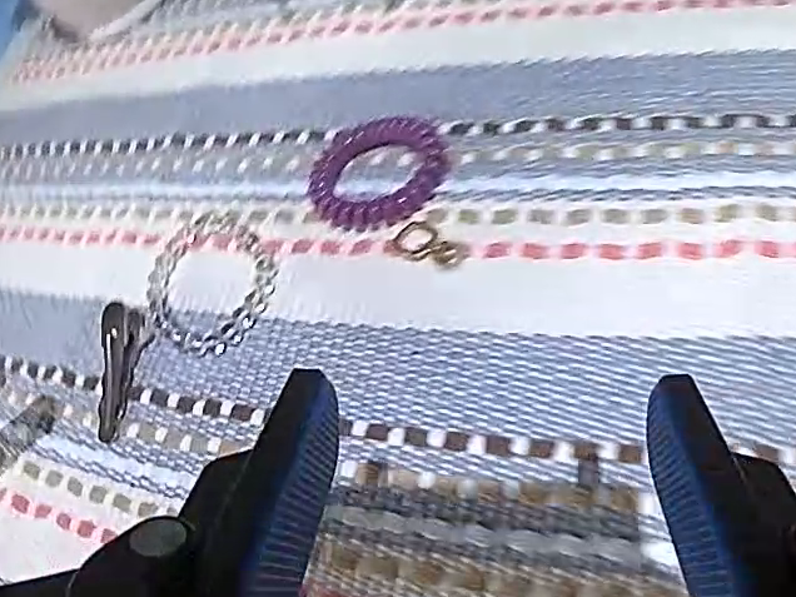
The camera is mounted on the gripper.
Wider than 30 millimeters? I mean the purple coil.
Yes.
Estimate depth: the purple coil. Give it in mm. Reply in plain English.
The estimated depth of the purple coil from the camera is 307 millimeters.
